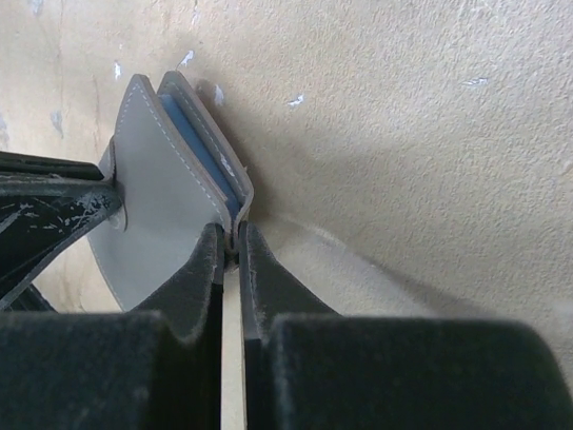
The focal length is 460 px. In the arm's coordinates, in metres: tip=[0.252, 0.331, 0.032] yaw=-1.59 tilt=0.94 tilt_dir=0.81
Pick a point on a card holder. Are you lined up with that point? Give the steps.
Card holder: pixel (172, 167)
Where the gripper would land if it went straight down: (280, 212)
Error right in the image ≈ -0.022 m
Error up in the image ≈ 0.019 m
Image right, in the arm's axes = (cos(yaw), sin(yaw)) = (cos(-1.59), sin(-1.59)) = (-0.019, -1.000)
Image up, in the arm's axes = (-sin(yaw), cos(yaw)) = (1.000, -0.019)
Move = error right × image right + error up × image up = -0.022 × (-0.019, -1.000) + 0.019 × (1.000, -0.019) = (0.019, 0.022) m
Target = tip + move = (0.252, 0.331) + (0.019, 0.022) = (0.271, 0.353) m
Distance to move = √(0.019² + 0.022²) = 0.029 m
Lined up (within 0.02 m)? 0.029 ≥ 0.02, so no
